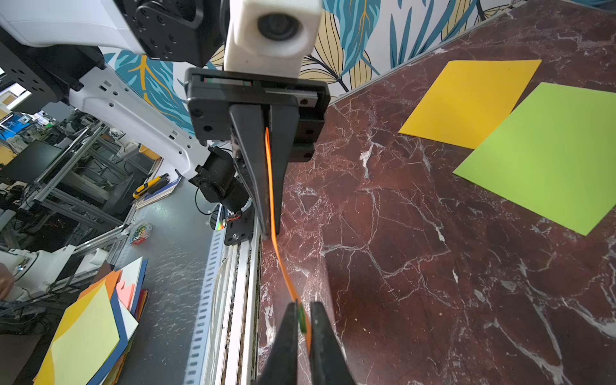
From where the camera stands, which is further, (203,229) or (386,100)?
(203,229)

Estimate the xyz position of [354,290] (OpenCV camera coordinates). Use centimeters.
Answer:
(7.7, 13.8, 31.9)

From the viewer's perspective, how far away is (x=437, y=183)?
1.142 ft

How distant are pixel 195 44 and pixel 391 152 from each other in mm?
357

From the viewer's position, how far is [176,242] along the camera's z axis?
1.878ft

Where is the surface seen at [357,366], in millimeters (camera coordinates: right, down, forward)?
(68, 206, 269)

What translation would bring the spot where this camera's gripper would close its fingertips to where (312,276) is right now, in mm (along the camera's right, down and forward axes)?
(16, 84, 265)

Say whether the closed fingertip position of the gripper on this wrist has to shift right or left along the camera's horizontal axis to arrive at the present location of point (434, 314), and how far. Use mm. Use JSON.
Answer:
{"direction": "right", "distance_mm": 159}

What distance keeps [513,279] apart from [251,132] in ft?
1.058

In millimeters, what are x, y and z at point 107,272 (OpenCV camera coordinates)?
(-528, 210, 587)

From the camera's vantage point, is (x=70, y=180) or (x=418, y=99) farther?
(x=70, y=180)

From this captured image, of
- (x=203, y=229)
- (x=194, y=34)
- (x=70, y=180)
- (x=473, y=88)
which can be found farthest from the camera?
(x=70, y=180)

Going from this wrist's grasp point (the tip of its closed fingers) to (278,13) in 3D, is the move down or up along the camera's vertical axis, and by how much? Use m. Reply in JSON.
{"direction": "up", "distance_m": 0.117}

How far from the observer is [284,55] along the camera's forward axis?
0.105 metres

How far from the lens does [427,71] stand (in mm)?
498

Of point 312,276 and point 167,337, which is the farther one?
point 167,337

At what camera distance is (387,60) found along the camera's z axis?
0.620 m

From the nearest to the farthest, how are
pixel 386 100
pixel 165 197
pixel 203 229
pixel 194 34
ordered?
pixel 194 34 → pixel 386 100 → pixel 203 229 → pixel 165 197

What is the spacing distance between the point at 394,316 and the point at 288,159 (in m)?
0.255

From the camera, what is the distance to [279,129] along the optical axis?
142mm

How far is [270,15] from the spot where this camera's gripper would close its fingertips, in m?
0.118

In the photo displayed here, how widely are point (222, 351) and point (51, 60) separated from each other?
1.493 feet

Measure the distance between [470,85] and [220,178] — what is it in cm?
51.7

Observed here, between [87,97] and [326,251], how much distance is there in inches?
16.39

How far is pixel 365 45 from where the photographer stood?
58.9 centimetres

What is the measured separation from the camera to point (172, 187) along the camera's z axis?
0.740 meters

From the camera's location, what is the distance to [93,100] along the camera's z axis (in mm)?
311
